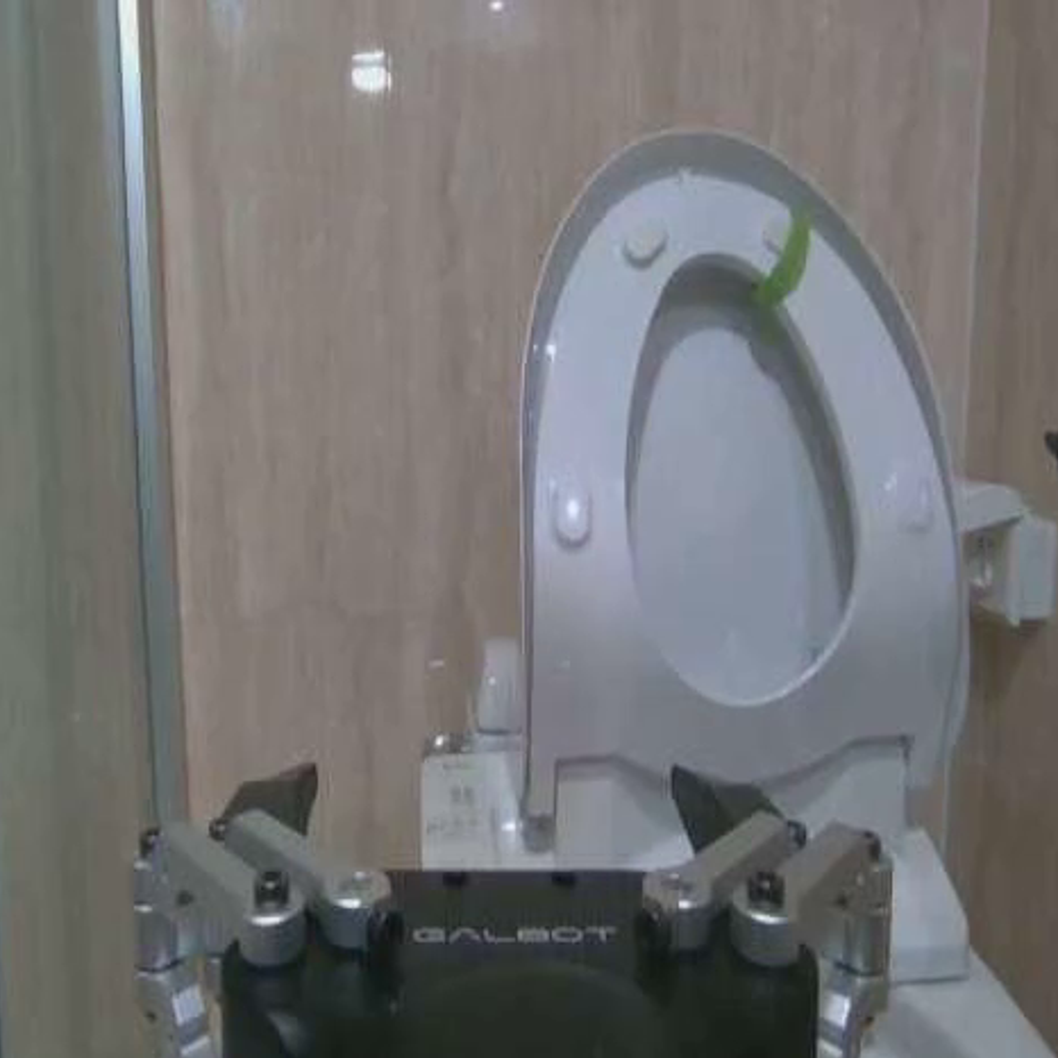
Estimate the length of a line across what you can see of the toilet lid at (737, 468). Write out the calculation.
Real size ≈ 37.6 cm
Endpoints: (523, 475), (947, 463)
Size in pixels = √((947 - 523)² + (475 - 463)²) = 424 px
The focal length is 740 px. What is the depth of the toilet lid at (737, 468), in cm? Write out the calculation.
Distance from the camera = focal length × real size / size in pixels = 740 × 37.6 / 424 = 65.6 cm
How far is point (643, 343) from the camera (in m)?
0.66
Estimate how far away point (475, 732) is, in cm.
81.4
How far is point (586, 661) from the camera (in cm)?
58.5
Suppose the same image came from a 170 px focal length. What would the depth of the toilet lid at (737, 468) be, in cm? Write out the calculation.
Distance from the camera = focal length × real size / size in pixels = 170 × 37.6 / 424 = 15.1 cm
